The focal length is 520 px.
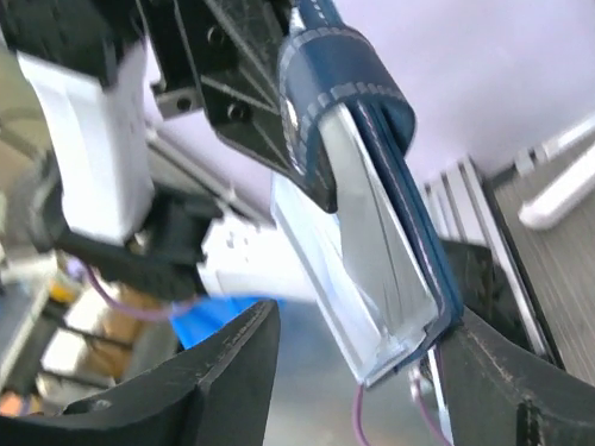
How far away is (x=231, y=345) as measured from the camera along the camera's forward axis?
0.350 ft

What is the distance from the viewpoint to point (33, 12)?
29.0cm

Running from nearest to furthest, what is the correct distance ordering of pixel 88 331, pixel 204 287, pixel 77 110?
pixel 77 110 < pixel 204 287 < pixel 88 331

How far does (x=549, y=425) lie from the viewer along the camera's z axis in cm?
5.6

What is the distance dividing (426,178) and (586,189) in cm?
26.4

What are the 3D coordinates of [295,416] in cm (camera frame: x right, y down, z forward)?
(-0.1, 25.8, 67.7)

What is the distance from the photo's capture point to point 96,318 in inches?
98.40

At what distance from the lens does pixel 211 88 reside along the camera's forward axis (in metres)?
0.203

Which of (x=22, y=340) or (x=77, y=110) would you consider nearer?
(x=77, y=110)

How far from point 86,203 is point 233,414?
370mm

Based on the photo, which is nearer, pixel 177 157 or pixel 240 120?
pixel 240 120

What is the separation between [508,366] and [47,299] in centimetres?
403.8

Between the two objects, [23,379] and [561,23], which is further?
[23,379]

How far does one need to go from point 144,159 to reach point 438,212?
0.423m

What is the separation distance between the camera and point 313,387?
0.687 meters

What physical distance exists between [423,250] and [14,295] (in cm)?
416.7

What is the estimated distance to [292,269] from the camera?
453 mm

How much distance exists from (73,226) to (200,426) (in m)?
0.413

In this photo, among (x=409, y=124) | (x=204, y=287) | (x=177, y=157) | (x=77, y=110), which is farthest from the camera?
(x=177, y=157)

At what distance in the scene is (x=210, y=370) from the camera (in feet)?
0.307

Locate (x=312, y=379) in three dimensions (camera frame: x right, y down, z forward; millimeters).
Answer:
(22, 215, 699)

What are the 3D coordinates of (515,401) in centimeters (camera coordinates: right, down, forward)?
(3.2, 2.6, 7.1)

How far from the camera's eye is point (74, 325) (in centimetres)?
250.1
